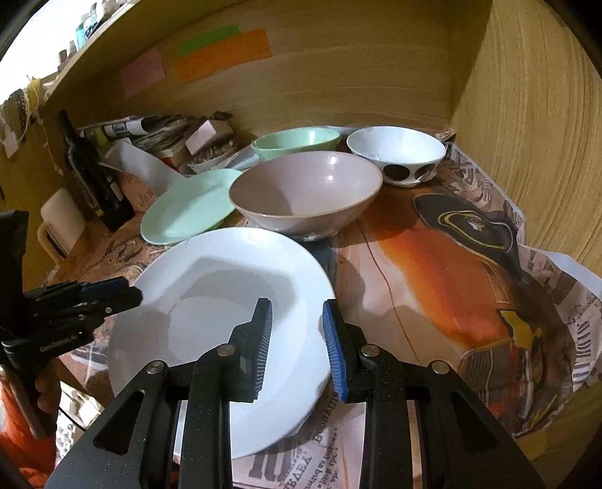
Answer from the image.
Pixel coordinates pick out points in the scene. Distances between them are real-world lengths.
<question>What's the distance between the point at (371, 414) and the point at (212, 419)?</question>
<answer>~43 mm</answer>
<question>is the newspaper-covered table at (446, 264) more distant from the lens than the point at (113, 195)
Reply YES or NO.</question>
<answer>NO</answer>
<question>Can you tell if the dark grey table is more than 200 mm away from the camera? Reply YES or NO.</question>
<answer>The camera can't see the dark grey table from here.</answer>
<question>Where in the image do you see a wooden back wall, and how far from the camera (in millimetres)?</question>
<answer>(320, 86), 340 mm</answer>
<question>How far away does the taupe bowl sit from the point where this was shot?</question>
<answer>Its depth is about 290 mm.</answer>
